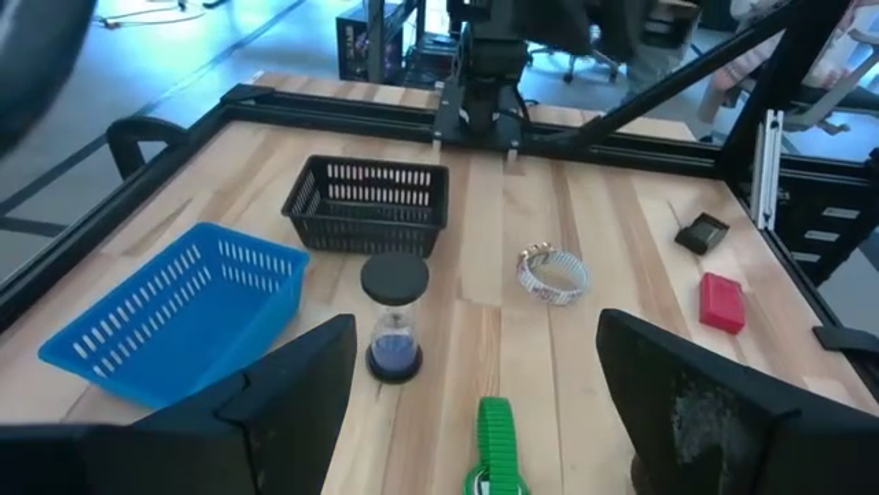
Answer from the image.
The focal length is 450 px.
Which way should someone move the blue basket at (197,314) so it appears centred left-to-right in the photo, with the camera unchanged? Right.
Which direction, right or left, gets the blue basket at (197,314) over to the black basket at (367,205)? Right.
Which lateral direction in the image, right or left, should the sand timer be shifted to align with the gripper? Right.
Judging by depth from the camera, is the black basket at (367,205) closer or farther than the sand timer? Farther.
Which direction on screen, down or up, brings the black basket at (367,205) to the blue basket at (197,314)? Down.
